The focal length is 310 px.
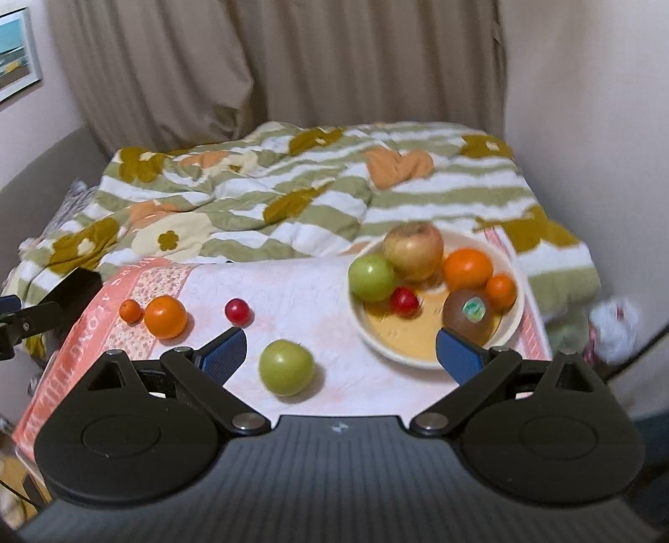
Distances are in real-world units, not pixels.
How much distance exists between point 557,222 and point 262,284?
0.96 m

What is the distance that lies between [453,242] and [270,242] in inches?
17.07

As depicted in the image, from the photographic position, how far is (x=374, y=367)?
0.30m

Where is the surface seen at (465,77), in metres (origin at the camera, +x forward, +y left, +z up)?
(1.169, -0.576, 0.820)

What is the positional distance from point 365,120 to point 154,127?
1.08m

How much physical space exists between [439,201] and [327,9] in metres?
0.97

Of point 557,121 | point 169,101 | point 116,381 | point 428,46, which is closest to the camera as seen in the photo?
point 116,381

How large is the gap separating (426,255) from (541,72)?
36.83 inches

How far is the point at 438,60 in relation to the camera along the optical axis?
3.750 ft

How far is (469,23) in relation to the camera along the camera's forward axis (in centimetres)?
97.3

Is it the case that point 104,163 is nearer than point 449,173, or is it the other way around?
point 449,173

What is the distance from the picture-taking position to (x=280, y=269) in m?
0.43

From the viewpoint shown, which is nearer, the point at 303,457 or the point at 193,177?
the point at 303,457

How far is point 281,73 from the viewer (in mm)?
1214

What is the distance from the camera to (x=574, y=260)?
0.46m

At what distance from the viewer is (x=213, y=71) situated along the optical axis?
1105 mm

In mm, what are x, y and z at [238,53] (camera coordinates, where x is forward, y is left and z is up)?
(1058, 419, 854)

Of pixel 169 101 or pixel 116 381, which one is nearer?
pixel 116 381

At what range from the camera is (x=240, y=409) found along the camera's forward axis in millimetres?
62

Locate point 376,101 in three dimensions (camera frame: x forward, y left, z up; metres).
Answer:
(1.300, -0.171, 0.710)

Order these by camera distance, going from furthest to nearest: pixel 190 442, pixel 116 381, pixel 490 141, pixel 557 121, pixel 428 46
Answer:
pixel 428 46, pixel 490 141, pixel 557 121, pixel 116 381, pixel 190 442

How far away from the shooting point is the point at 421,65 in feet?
3.81

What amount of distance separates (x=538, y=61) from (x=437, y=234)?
0.93 m
